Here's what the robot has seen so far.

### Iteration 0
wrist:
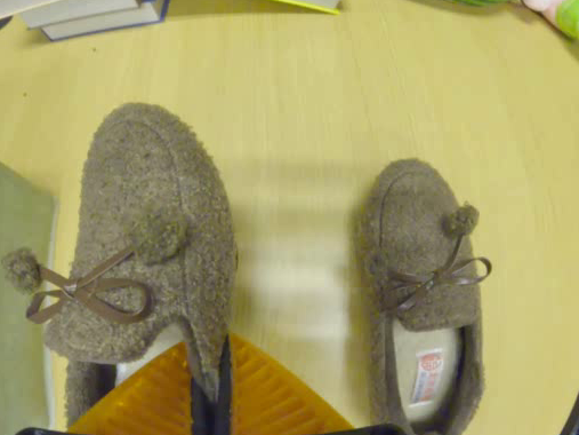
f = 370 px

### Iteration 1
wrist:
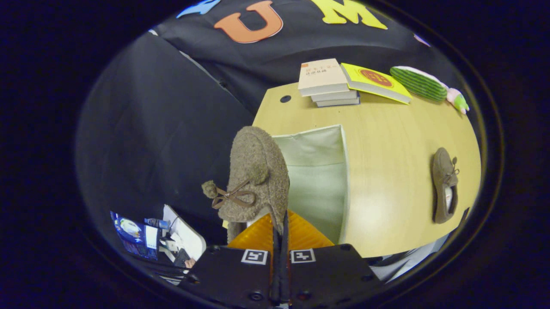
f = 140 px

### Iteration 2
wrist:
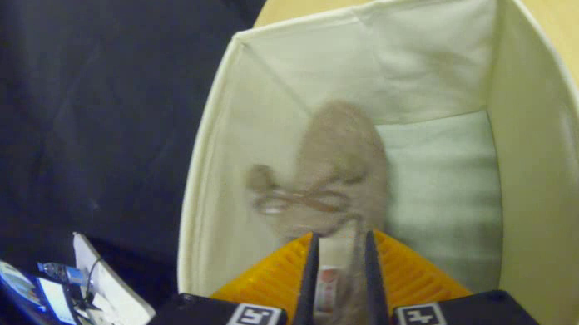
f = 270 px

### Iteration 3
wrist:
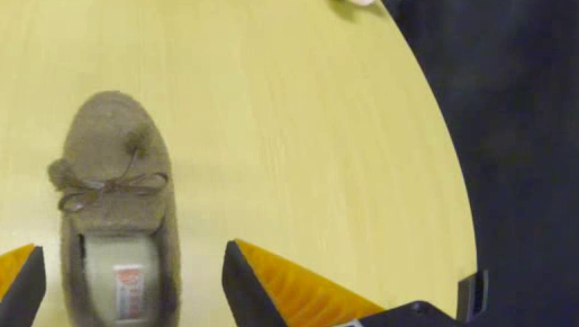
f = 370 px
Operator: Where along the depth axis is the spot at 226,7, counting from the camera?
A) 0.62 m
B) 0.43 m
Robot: B
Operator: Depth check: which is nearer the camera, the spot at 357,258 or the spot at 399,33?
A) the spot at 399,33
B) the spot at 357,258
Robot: B
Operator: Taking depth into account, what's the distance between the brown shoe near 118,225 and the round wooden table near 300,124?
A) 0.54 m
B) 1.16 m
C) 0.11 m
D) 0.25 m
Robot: D
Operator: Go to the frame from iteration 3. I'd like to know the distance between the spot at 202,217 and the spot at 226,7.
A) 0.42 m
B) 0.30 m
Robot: B
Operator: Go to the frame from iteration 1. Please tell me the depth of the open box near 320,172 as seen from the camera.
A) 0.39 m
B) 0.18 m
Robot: A
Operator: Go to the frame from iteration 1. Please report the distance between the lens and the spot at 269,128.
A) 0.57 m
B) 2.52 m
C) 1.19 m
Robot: A
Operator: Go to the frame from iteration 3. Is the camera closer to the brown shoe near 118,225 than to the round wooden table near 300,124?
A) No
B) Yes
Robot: B
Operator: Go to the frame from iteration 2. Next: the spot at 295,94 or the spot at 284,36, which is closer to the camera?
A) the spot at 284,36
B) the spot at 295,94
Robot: A
